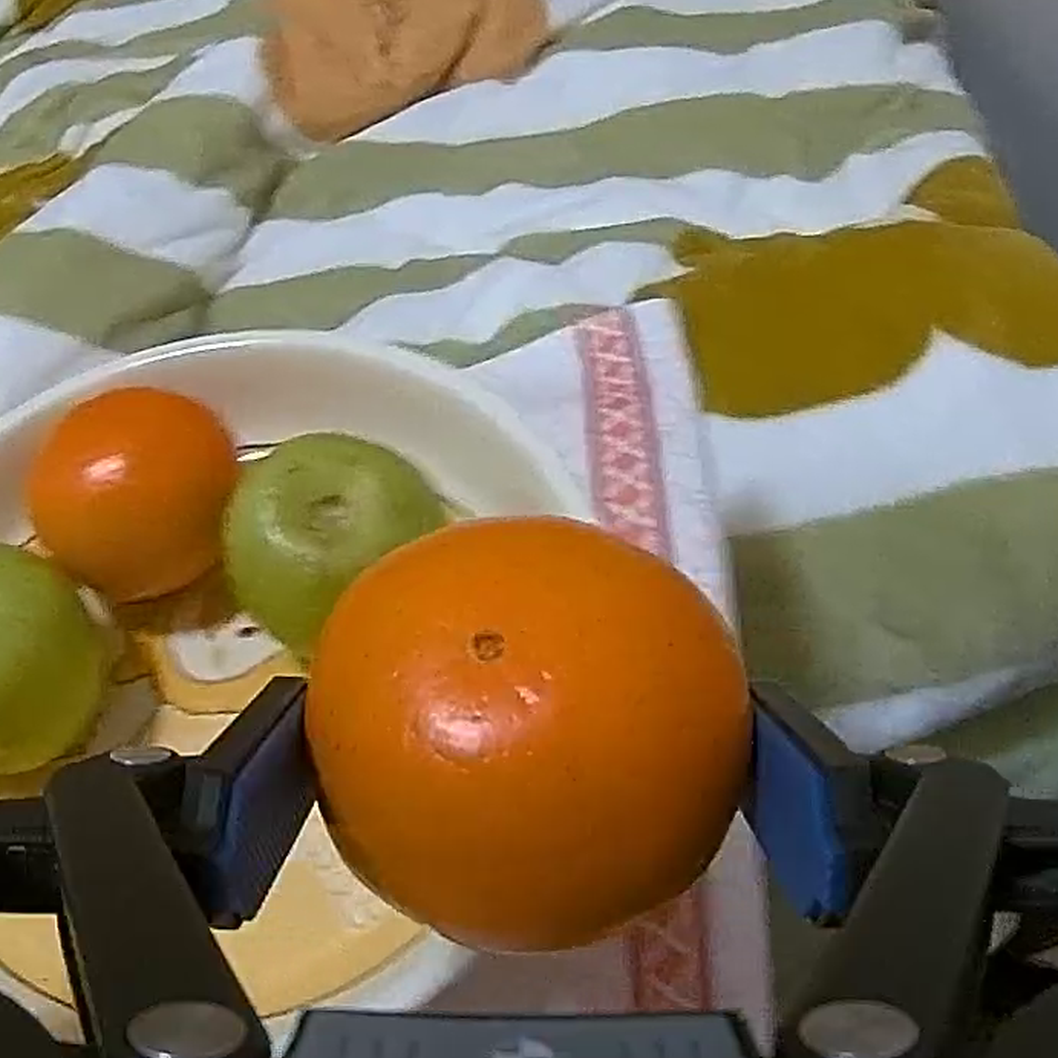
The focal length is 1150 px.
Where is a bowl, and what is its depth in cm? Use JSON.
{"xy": [328, 943], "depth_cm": 21.8}
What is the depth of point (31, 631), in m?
0.231
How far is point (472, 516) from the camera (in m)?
0.282
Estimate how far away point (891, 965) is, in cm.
6.4
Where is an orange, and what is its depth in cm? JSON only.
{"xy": [522, 694], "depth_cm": 11.5}
